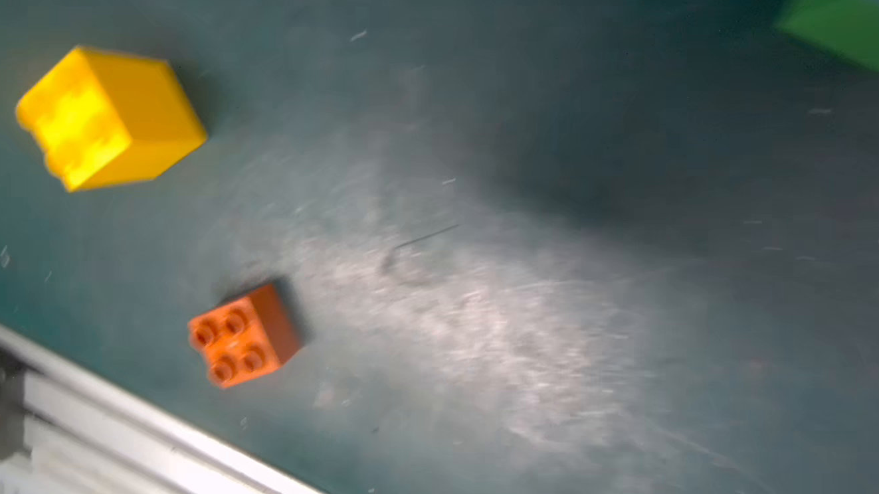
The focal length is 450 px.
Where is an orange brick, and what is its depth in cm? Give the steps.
Location: (246, 333)
Edge pixels: (204, 359), (292, 316)
Size in the image = √((292 - 204)² + (359 - 316)²) = 98 px
Actual size ≈ 4.1 cm
Distance = focal length · actual size / size in the image = 450 · 4.1 / 98 = 18.8 cm
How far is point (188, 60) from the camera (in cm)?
18.1
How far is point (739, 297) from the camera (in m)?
0.16
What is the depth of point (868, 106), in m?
0.14
